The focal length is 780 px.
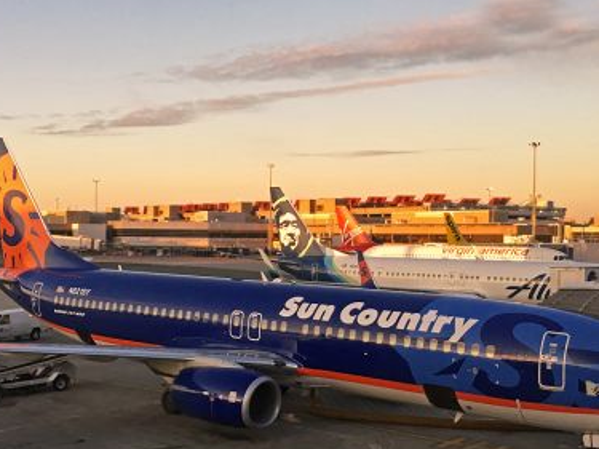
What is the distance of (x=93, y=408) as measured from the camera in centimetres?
2640

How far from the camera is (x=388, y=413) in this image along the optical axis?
2581cm

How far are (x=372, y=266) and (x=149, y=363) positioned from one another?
3488cm

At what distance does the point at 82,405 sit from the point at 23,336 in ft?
56.4

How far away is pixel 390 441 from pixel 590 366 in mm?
6303

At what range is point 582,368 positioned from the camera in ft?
61.5

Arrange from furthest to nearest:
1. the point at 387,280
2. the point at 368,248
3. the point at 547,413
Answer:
the point at 368,248
the point at 387,280
the point at 547,413

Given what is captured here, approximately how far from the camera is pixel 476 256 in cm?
7430

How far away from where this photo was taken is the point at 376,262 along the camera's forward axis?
58.5 metres

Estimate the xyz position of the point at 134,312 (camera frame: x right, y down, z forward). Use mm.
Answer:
(-6082, 3257, 28504)

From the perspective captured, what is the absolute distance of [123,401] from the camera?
2748 centimetres

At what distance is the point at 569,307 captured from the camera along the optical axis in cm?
2318

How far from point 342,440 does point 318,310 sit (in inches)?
156

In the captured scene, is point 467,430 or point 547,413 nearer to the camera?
point 547,413

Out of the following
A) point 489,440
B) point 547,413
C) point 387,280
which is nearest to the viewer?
point 547,413

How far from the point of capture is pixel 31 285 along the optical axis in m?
32.7

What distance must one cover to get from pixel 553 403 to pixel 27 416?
1637 cm

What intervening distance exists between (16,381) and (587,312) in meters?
19.9

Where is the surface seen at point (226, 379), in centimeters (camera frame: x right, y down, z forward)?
(-208, 438, 2178)

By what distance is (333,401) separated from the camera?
27.4m

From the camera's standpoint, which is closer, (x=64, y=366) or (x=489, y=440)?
(x=489, y=440)

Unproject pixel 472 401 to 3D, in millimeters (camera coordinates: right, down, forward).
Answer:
(4492, 4629, 20231)

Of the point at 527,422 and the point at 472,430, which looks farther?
the point at 472,430
